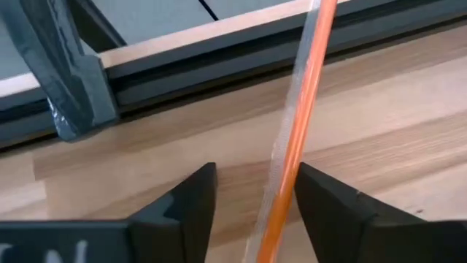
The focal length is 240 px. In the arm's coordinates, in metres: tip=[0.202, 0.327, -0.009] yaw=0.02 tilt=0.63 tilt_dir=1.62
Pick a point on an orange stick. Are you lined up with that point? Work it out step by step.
Orange stick: pixel (278, 215)
Going straight down, the gripper lands at: (257, 174)
Error right in the picture ≈ 0.007 m
Error up in the picture ≈ -0.016 m
Picture right, in the arm's axes = (cos(yaw), sin(yaw)) = (cos(0.02), sin(0.02)) = (1.000, 0.020)
Picture up, in the arm's axes = (-sin(yaw), cos(yaw)) = (-0.020, 1.000)
Move = error right * picture right + error up * picture up = 0.007 * (1.000, 0.020) + (-0.016) * (-0.020, 1.000) = (0.007, -0.016) m
Goal = tip + move = (0.202, 0.327) + (0.007, -0.016) = (0.209, 0.311) m
Length of the move = sqrt(0.007^2 + (-0.016)^2) = 0.017 m
Lined up (within 0.02 m)? 0.017 < 0.02, so yes
